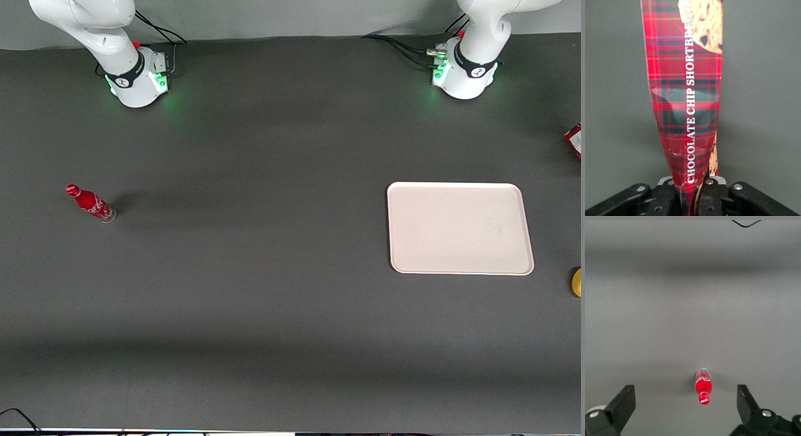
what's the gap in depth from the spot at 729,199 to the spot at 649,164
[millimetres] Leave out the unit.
66
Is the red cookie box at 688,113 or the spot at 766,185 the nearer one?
red cookie box at 688,113
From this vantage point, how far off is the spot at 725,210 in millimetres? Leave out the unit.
102
